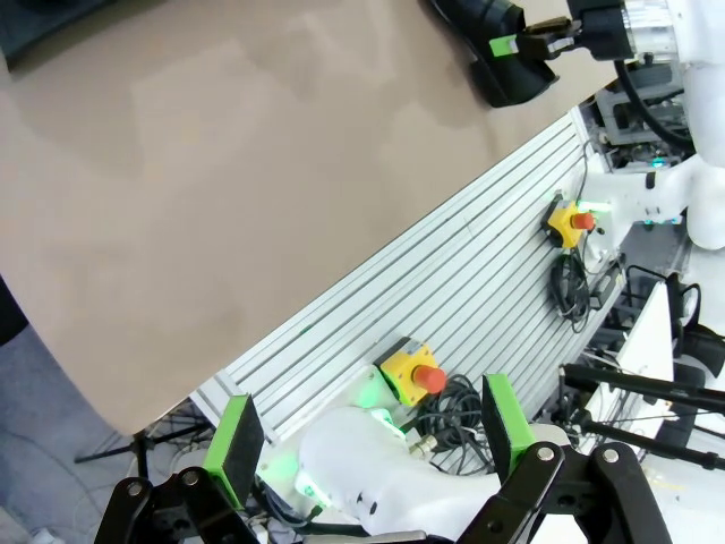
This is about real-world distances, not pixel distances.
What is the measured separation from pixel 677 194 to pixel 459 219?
1.619 ft

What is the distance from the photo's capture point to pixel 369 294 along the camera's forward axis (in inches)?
24.65

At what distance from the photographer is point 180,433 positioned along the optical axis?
3.318 ft

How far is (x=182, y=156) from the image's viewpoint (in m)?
0.344

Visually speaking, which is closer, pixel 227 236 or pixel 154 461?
pixel 227 236

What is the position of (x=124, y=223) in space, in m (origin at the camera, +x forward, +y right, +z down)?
(0.322, -0.216, -0.048)

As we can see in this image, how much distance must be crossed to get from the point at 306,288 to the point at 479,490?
0.282m

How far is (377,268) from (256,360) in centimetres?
22.9

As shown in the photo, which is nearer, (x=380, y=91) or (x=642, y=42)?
(x=642, y=42)

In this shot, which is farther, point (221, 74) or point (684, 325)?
point (684, 325)

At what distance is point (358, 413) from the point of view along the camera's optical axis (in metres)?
0.592

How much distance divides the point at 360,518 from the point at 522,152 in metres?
0.735

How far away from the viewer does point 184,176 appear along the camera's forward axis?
0.347 meters

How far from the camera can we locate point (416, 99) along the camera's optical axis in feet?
1.559

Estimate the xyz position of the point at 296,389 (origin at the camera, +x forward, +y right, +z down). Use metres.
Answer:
(0.574, -0.101, 0.160)

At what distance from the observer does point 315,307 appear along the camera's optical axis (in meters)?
0.581

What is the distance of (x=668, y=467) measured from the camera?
1859 mm

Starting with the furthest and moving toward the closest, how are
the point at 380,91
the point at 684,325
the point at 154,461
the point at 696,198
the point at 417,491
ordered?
the point at 684,325, the point at 154,461, the point at 696,198, the point at 380,91, the point at 417,491

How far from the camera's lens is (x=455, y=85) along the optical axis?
0.507 metres

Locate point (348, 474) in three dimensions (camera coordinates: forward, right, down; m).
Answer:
(0.482, -0.023, 0.248)

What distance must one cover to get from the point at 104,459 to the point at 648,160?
338.9 cm

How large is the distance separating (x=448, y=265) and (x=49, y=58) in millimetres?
649

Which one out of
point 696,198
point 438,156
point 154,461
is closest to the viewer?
point 438,156
